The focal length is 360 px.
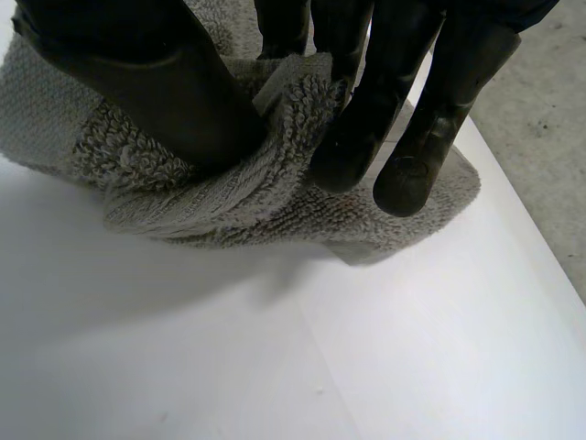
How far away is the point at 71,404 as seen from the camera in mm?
93

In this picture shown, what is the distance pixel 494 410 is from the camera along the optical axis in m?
0.228

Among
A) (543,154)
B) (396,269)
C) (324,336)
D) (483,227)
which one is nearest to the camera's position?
(324,336)

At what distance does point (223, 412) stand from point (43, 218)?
8.3 centimetres

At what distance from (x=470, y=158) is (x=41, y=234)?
0.498m

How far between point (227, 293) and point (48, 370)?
60mm

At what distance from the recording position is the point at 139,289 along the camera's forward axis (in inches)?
4.63

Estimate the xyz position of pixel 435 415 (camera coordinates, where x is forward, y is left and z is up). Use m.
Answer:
(0.186, -0.076, -0.103)

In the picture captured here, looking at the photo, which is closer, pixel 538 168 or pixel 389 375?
pixel 389 375

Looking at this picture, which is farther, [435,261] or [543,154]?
[543,154]

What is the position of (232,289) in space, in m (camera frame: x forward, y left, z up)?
(0.140, 0.022, -0.028)

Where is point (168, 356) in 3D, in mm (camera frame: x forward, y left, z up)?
(114, 38, -44)

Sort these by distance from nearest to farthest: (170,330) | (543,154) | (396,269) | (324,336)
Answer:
(170,330) → (324,336) → (396,269) → (543,154)

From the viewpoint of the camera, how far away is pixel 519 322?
0.318 meters

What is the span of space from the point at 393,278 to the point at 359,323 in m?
0.048

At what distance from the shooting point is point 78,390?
3.75 inches

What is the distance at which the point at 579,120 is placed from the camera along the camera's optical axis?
503 millimetres

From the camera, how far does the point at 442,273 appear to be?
0.850 feet

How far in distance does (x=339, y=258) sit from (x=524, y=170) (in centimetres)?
50.5

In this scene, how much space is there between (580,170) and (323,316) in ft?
1.775

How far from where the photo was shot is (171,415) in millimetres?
106

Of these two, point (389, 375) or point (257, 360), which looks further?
point (389, 375)

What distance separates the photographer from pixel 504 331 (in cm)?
28.7
